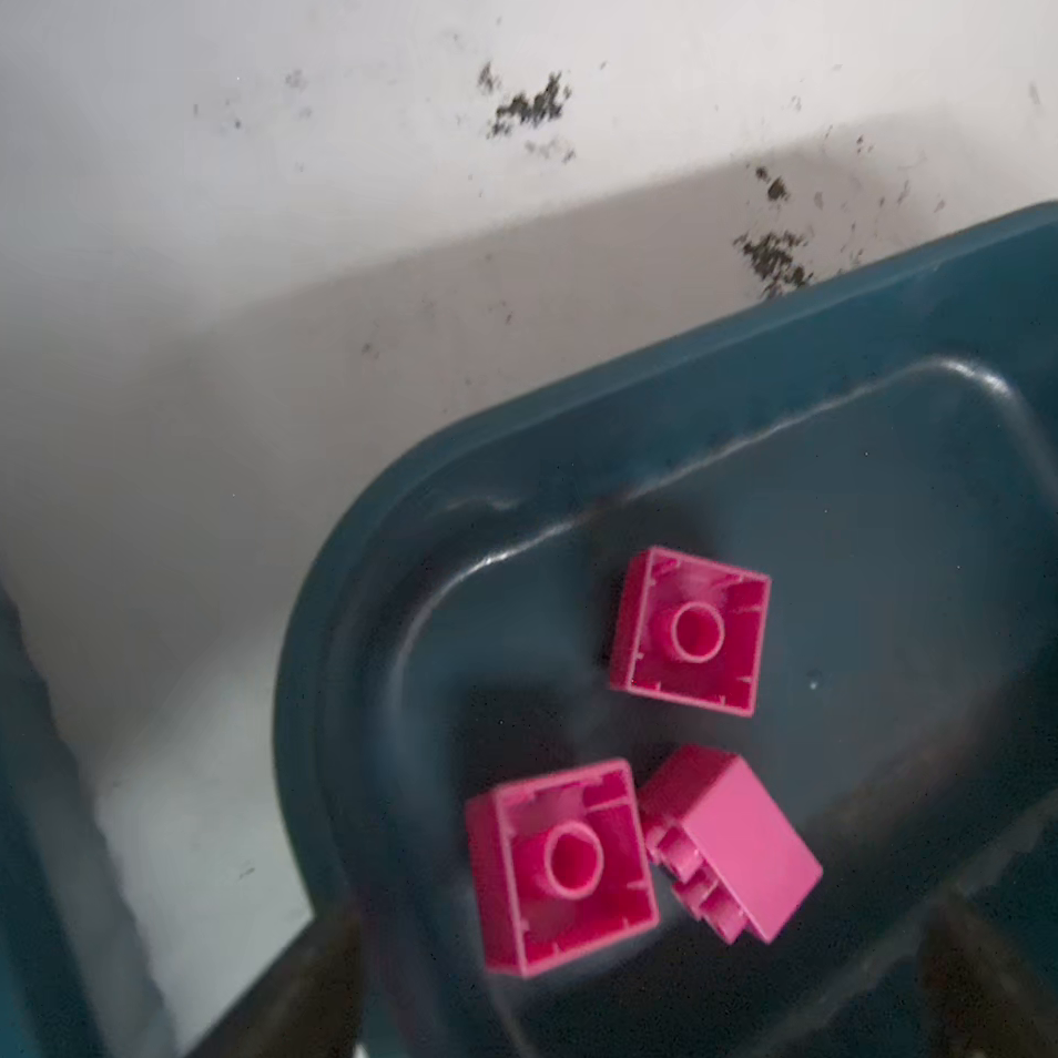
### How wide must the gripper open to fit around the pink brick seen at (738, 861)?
1.0 in

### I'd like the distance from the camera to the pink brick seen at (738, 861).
6.3 in

